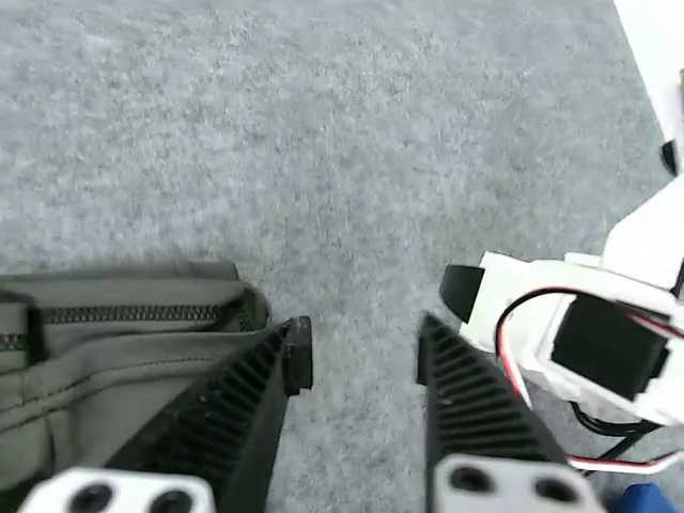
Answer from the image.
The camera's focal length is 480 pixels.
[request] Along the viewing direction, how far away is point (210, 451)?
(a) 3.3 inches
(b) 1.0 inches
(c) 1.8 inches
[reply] (a) 3.3 inches
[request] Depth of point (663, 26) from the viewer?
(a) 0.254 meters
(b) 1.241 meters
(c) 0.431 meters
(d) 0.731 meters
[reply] (c) 0.431 meters
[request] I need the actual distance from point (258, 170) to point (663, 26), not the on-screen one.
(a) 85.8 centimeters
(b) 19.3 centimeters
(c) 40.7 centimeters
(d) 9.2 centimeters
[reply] (c) 40.7 centimeters
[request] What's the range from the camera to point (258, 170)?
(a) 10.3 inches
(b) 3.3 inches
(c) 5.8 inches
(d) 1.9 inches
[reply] (a) 10.3 inches
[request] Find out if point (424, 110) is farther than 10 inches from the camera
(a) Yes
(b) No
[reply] (a) Yes
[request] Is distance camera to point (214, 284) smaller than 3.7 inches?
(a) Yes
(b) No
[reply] (b) No
